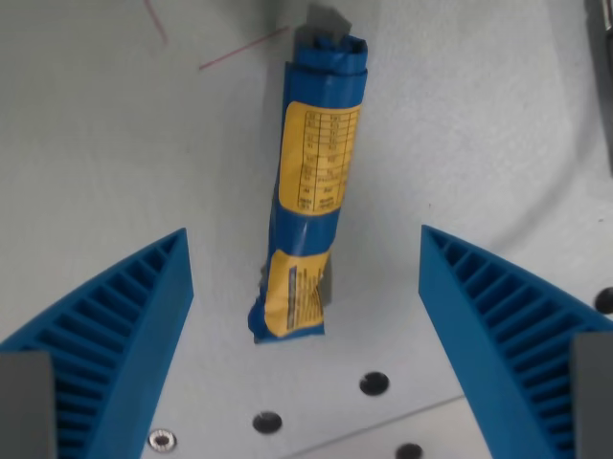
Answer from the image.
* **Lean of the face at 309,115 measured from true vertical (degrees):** 61
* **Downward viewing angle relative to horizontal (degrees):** 65
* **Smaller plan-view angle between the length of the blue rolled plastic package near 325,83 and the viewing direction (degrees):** 11
